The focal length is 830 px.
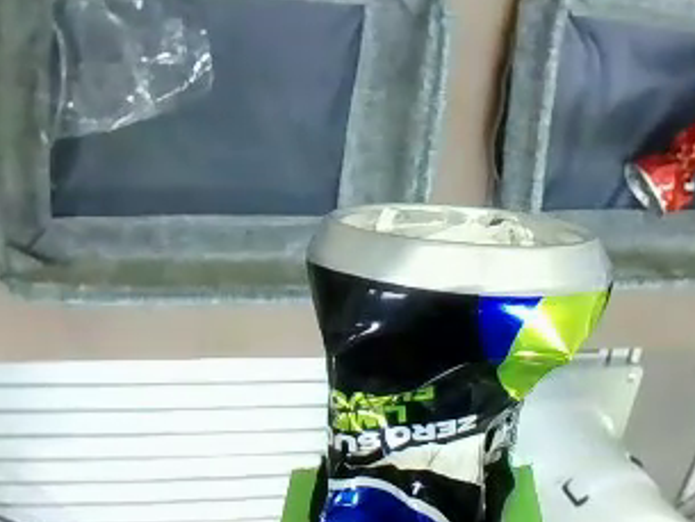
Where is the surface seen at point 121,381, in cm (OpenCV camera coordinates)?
(-22.2, 11.7, 78.6)

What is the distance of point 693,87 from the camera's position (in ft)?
2.087

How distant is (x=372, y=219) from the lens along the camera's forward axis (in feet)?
0.416

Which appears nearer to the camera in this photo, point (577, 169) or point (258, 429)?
point (577, 169)

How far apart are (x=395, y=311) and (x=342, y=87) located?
47.0 centimetres

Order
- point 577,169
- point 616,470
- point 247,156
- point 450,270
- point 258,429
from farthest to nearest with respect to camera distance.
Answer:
point 258,429, point 616,470, point 577,169, point 247,156, point 450,270

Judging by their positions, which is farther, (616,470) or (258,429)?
(258,429)

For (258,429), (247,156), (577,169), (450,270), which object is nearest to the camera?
(450,270)

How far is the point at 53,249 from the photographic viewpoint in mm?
559

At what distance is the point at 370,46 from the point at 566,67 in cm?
15.6

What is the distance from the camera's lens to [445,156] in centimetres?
61.8

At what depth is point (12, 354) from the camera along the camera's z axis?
1.951ft

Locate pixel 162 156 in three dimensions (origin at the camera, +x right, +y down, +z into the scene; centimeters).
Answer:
(-12.7, -7.3, 56.0)

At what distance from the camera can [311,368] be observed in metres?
0.834

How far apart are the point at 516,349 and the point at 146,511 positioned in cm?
82.3

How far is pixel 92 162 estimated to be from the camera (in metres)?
0.548

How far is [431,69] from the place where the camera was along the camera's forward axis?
51.9 cm

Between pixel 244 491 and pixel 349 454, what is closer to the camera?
pixel 349 454

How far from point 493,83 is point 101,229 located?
30.5cm

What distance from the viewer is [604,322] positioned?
721mm

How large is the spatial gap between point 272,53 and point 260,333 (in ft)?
0.715

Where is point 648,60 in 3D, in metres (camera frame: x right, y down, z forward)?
(0.238, -0.162, 0.616)

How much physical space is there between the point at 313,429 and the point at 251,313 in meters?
0.280
